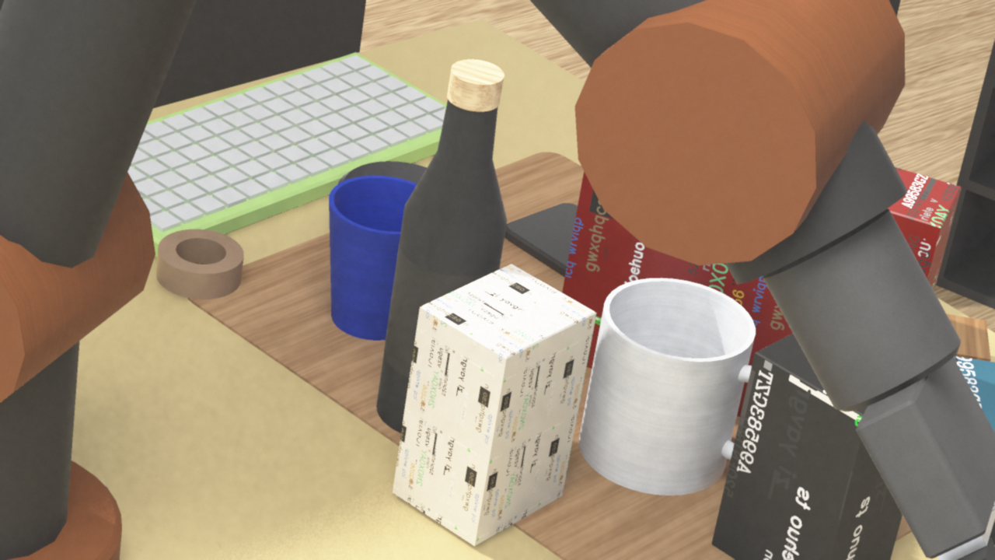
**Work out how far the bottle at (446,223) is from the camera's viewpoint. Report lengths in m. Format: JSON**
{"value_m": 1.53}

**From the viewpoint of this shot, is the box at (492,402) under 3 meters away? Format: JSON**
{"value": true}

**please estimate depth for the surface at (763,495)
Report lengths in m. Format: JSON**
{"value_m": 1.51}

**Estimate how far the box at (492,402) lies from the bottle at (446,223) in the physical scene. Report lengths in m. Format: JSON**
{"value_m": 0.12}

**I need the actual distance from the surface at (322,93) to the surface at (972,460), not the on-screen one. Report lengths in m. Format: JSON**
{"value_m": 0.87}

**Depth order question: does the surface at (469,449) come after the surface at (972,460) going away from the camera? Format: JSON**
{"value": true}

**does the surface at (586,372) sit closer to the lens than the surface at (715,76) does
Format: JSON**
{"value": false}

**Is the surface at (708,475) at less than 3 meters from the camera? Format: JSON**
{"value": true}

